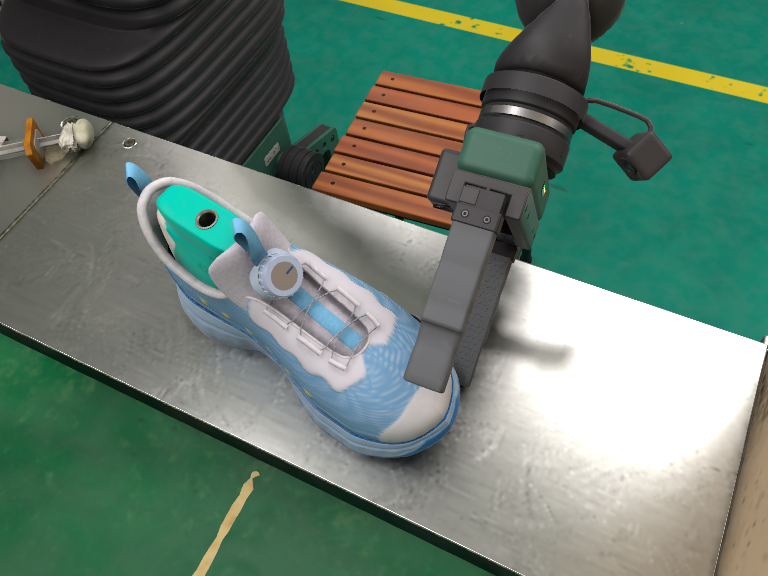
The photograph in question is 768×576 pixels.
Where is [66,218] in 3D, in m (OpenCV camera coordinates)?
(-0.289, -0.063, 0.634)

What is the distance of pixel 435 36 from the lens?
78.57 inches

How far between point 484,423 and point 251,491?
171 millimetres

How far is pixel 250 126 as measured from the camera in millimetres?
1287

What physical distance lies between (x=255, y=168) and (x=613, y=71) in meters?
1.058

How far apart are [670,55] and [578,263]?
0.756m

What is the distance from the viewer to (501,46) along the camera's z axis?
195.0 cm

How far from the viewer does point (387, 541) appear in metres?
0.463

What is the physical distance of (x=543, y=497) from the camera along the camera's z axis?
46.4 centimetres

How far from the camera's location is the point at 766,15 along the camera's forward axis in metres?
1.940

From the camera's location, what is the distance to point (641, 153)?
441 millimetres

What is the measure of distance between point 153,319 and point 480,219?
0.996 ft

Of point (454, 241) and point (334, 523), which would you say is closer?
point (454, 241)

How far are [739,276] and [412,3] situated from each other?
4.029ft

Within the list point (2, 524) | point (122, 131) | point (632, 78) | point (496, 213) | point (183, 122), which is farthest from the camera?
point (632, 78)

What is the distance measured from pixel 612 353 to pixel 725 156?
1.367m

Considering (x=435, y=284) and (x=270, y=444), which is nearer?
(x=435, y=284)

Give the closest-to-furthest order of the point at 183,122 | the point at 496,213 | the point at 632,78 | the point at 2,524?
1. the point at 496,213
2. the point at 2,524
3. the point at 183,122
4. the point at 632,78

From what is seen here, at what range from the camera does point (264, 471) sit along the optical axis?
49.6 cm

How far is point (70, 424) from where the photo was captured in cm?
52.8

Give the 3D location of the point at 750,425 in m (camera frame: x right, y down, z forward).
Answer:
(0.257, 0.097, 0.489)

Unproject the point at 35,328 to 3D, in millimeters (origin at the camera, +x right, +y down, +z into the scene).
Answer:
(-285, 33, 569)

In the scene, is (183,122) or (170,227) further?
(183,122)
